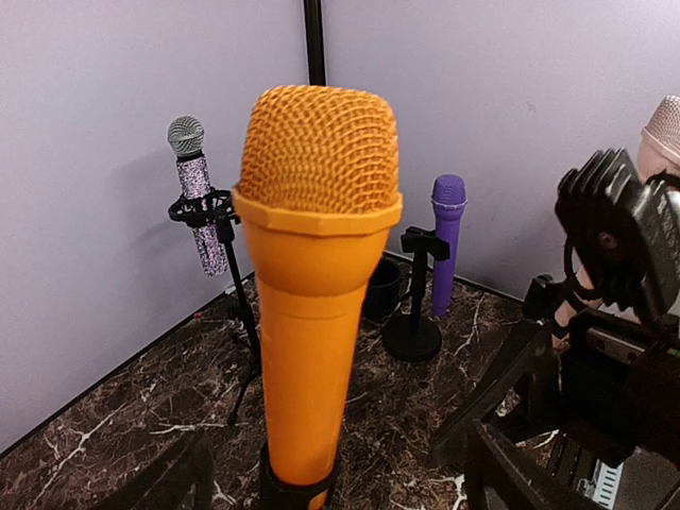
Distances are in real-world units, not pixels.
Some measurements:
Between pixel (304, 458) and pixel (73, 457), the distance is 22.6 inches.
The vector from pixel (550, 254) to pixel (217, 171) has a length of 28.4 inches.
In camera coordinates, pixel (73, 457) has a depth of 17.3 inches.
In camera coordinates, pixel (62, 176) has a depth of 17.9 inches.
